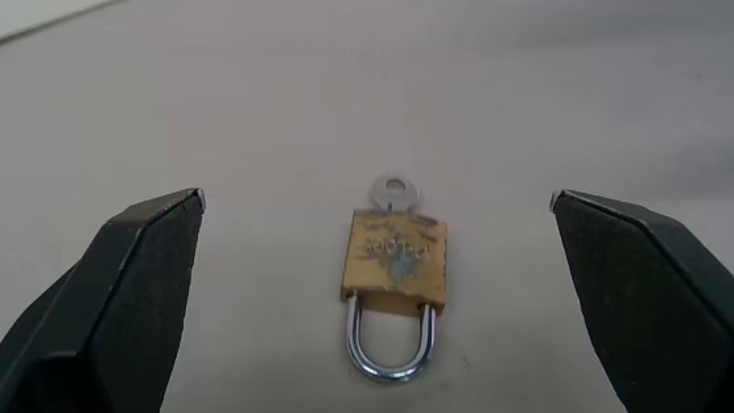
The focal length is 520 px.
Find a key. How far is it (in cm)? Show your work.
Pixel: (390, 194)
Edge pixels: (370, 192), (417, 192)
Apparent size = 417 − 370 = 47 px
Actual size ≈ 1.3 cm
Distance from the camera = focal length × actual size / apparent size = 520 × 1.3 / 47 = 14.4 cm
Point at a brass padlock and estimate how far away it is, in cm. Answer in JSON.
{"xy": [396, 263], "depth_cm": 12.2}
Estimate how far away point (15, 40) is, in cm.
19.1
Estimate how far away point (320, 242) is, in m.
0.134
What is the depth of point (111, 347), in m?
0.062
